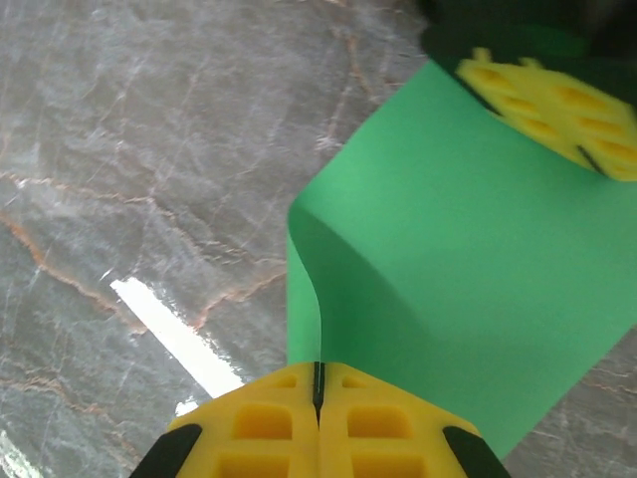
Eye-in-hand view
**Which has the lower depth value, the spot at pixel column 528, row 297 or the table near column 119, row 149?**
the spot at pixel column 528, row 297

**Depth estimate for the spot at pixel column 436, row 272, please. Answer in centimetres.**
11.6 centimetres

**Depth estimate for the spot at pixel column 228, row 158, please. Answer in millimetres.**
128 millimetres

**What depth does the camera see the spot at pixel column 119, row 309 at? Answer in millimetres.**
128 millimetres

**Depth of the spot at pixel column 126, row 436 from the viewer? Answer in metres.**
0.124 metres

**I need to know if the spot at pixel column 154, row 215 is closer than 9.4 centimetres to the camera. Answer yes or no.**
no

